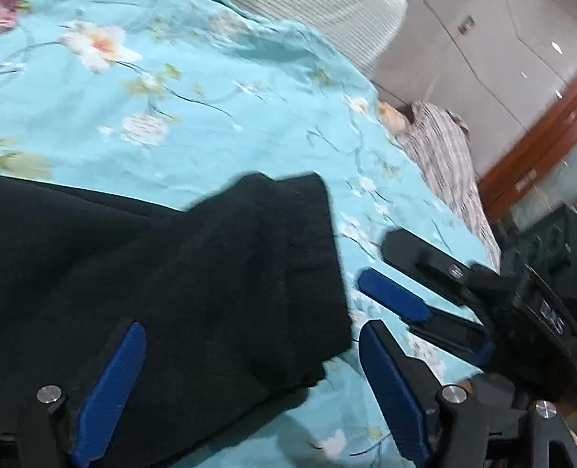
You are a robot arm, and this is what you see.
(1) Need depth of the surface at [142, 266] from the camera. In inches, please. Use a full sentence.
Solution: The surface at [142, 266] is at a depth of 5.9 in.
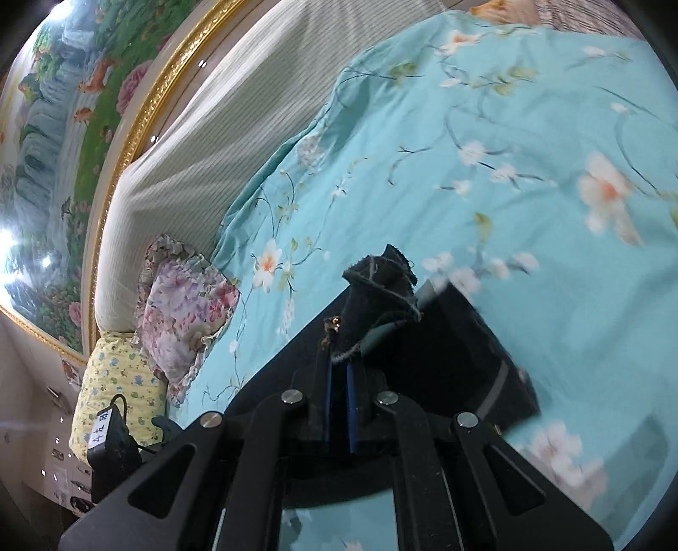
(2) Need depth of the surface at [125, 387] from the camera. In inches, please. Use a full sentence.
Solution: The surface at [125, 387] is at a depth of 22.3 in.
